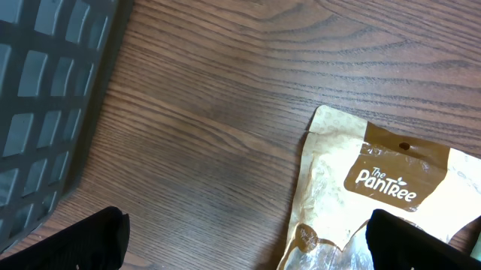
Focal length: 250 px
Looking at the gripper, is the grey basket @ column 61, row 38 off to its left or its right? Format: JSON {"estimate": "left"}
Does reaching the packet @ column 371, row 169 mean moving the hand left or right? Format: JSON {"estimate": "right"}
